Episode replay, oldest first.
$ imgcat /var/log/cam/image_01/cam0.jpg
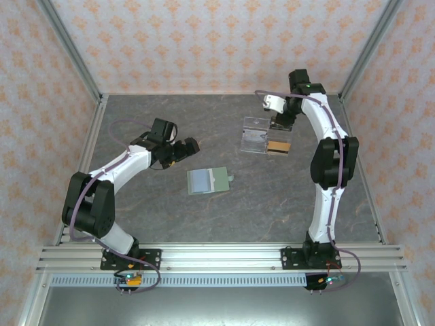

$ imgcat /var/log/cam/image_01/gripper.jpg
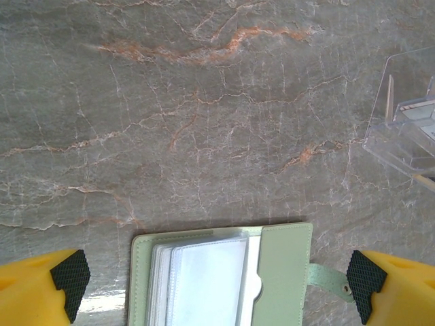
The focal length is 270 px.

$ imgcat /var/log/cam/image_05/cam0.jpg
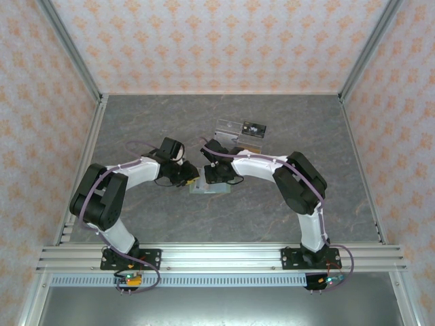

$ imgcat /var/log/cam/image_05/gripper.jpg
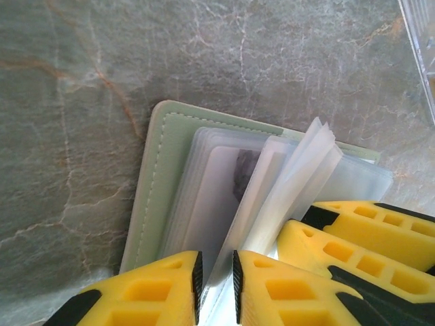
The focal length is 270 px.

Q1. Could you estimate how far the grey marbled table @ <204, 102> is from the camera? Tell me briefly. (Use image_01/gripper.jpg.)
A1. Roughly 18.2 cm from the viewpoint.

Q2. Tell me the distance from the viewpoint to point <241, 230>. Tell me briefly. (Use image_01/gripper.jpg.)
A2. Looks like 20.6 cm.

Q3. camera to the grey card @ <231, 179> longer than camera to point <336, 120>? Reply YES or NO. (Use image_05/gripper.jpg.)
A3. NO.

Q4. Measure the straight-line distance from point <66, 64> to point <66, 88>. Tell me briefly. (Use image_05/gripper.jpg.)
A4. Roughly 0.5 cm.

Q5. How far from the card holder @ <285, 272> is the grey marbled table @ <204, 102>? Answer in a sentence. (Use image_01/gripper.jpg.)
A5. They're about 15.9 cm apart.

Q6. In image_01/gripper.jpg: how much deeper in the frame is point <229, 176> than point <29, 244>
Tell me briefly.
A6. Something like 5.8 cm.

